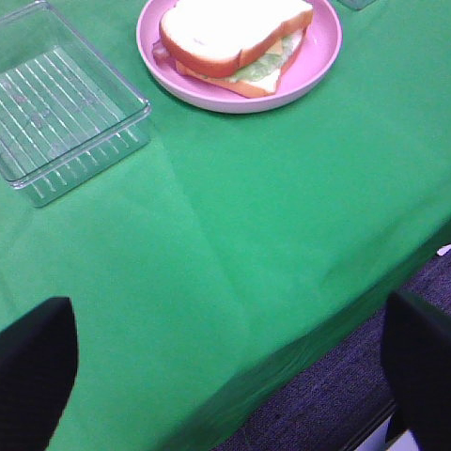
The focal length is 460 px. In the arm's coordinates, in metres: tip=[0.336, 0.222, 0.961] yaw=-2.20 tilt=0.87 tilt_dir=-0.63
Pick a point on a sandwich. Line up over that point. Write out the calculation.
Sandwich: pixel (237, 42)
Spot straight below the gripper: (220, 418)
Gap right in the picture ≈ 0.011 m
Gap up in the picture ≈ 0.315 m
Picture right, in the arm's axes = (cos(yaw), sin(yaw)) = (cos(-2.20), sin(-2.20)) = (-0.589, -0.808)
Picture up, in the arm's axes = (-sin(yaw), cos(yaw)) = (0.808, -0.589)
Move = gap right × picture right + gap up × picture up = 0.011 × (-0.589, -0.808) + 0.315 × (0.808, -0.589) = (0.248, -0.194) m
Goal = tip + move = (0.336, 0.222) + (0.248, -0.194) = (0.584, 0.028) m
Length of the move = √(0.248² + (-0.194)²) = 0.315 m
Lined up before moving (within 0.02 m)? 0.315 ≥ 0.02, so no
